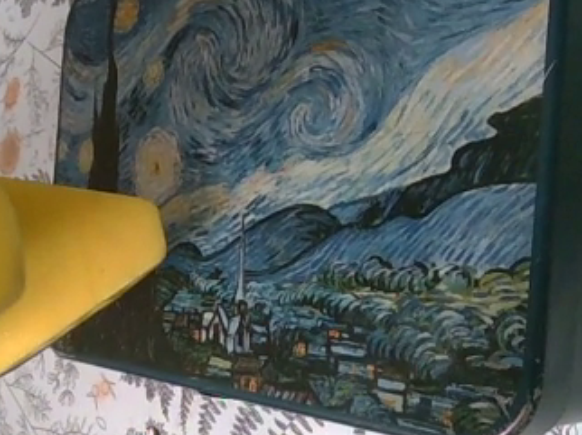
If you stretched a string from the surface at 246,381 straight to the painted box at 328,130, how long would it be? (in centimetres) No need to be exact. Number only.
6

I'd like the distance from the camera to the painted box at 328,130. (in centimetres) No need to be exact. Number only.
16

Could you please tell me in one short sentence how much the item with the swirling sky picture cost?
I'm afraid the photo can't tell me its price.

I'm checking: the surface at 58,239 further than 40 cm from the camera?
No.

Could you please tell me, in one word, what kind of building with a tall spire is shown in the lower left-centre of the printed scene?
Church

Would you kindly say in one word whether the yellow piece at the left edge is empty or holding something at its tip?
Empty

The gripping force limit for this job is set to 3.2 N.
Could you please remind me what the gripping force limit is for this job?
It is 3.2 N.

